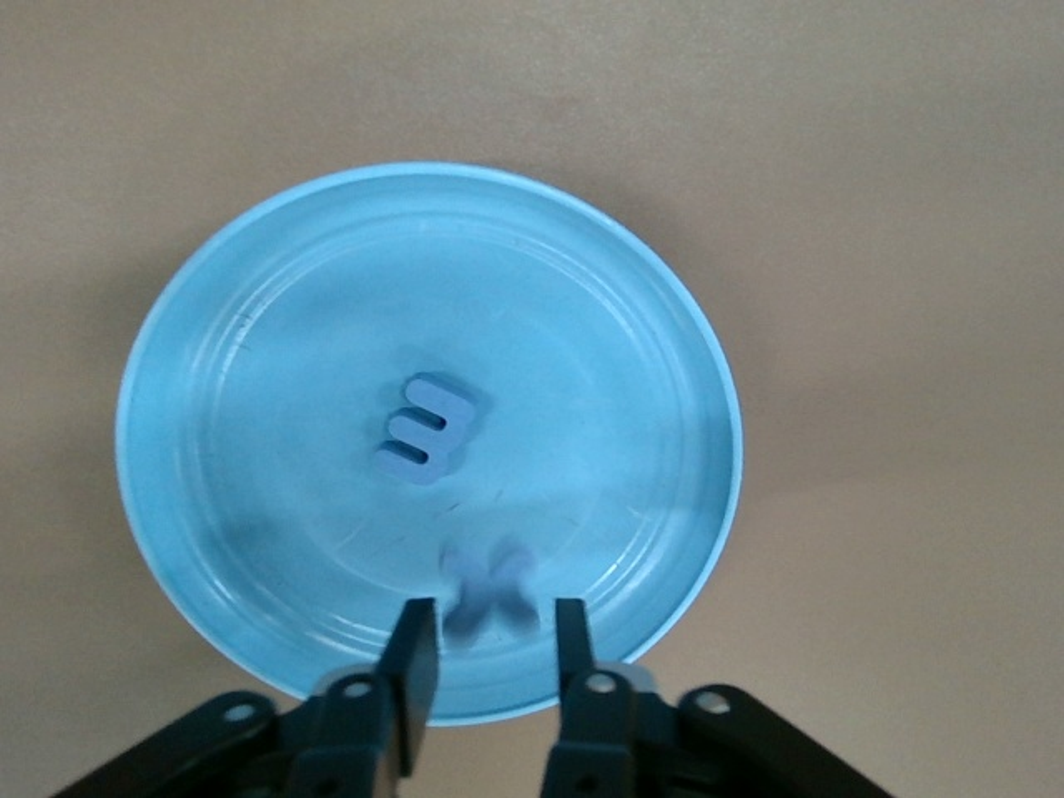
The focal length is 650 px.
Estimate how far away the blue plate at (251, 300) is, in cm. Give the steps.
Real size ≈ 19.3 cm
Edges: (124, 377), (738, 505)
Size in the image = √((738 − 124)² + (505 − 377)²) = 627 px
Distance from the camera = focal length × real size / size in the image = 650 × 19.3 / 627 = 20.0 cm
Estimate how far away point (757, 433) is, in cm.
23.4
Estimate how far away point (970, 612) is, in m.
0.268
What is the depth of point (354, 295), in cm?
20.4
